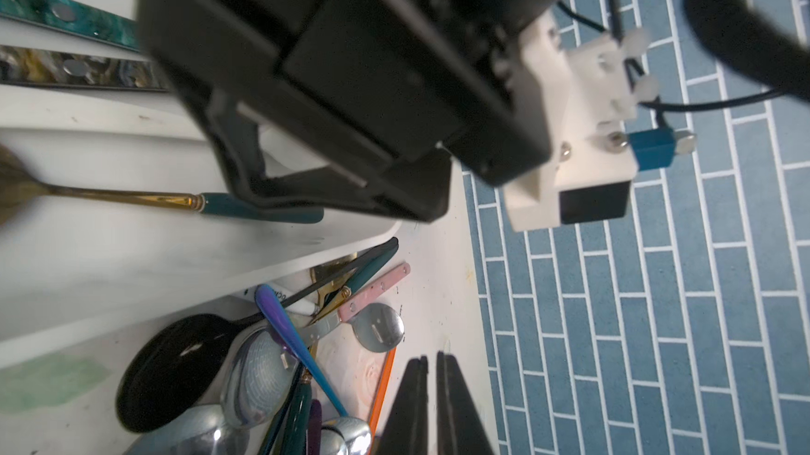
The planar move that aligns the end effector with the teal handle at <221, 205> is 114 mm left and 2 mm up.
Along where the gripper points, the separation between its tips and the teal handle at <221, 205> is 88 mm.
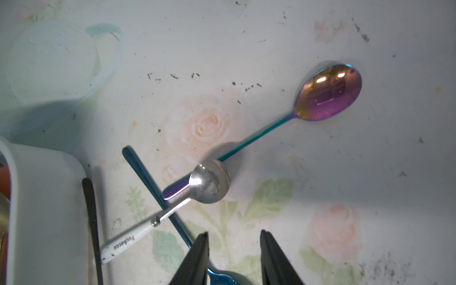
The planar move that aligns the end effector with the white handle at <124, 241> is 115 mm left and 75 mm down.
Along where the gripper points, the separation between its tips and the iridescent purple spoon at <331, 90> is 85 mm.
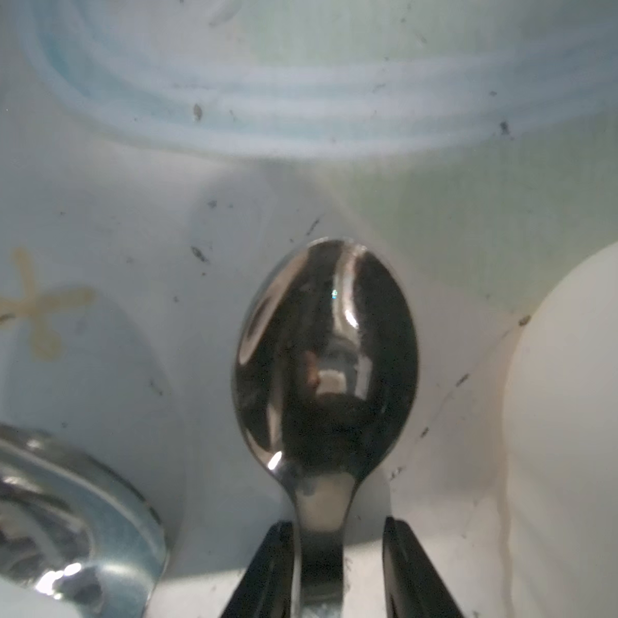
The planar move that aligns the end effector with the spoon at <326, 359> is 3 mm left and 45 mm up.
Along where the gripper points, the separation between its tips and the spoon at <326, 359> is 7 mm.
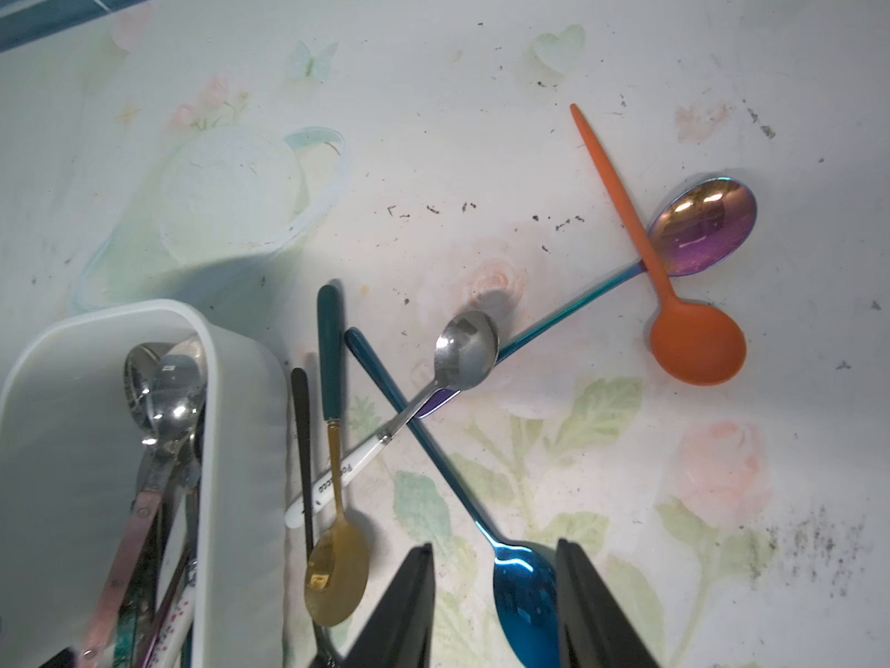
The planar move that aligns the end effector with the orange spoon is 111 mm right and 1 mm up.
Along where the gripper points, the separation between its tips and the pink handle at <148, 499> is 108 mm.
